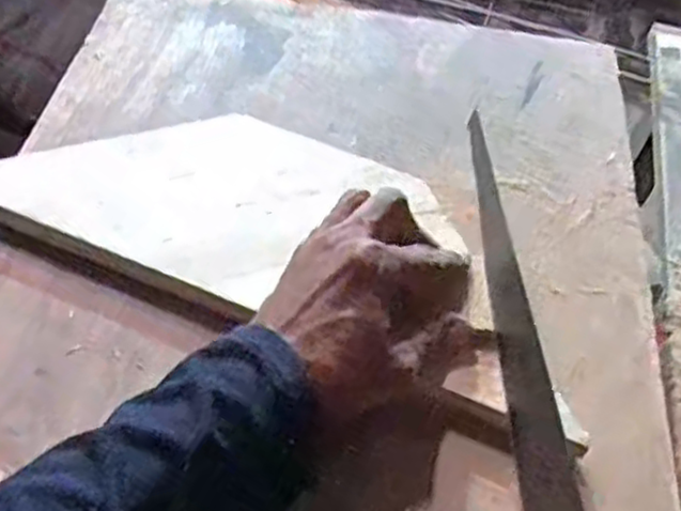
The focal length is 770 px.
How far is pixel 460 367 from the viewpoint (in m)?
0.401

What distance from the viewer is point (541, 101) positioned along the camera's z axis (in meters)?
0.568

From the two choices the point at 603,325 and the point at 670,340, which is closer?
the point at 603,325

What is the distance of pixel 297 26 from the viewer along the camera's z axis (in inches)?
23.38

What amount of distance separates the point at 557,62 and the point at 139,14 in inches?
12.82

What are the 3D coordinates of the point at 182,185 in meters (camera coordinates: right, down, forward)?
(-0.095, -0.042, 0.458)

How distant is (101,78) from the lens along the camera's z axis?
0.533 meters

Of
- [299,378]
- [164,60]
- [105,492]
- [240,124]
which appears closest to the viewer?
[105,492]

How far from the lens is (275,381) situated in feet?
1.059

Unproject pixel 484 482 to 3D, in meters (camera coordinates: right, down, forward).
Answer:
(0.071, 0.111, 0.380)

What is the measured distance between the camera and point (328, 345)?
0.341 m

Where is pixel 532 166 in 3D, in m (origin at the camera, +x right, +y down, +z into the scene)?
(0.129, -0.060, 0.522)

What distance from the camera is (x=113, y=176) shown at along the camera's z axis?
17.68 inches

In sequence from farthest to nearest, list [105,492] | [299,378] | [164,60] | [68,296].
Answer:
[164,60]
[68,296]
[299,378]
[105,492]

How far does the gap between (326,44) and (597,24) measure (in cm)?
193.3

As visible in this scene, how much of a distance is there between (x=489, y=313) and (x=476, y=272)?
28 millimetres

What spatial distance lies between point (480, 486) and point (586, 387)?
0.089m

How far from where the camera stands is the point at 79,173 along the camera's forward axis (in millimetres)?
444

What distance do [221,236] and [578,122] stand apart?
281 mm

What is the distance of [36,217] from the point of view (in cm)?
41.3

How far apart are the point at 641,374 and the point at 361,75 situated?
0.284m

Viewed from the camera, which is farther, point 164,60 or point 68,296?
point 164,60

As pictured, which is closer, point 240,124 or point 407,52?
point 240,124
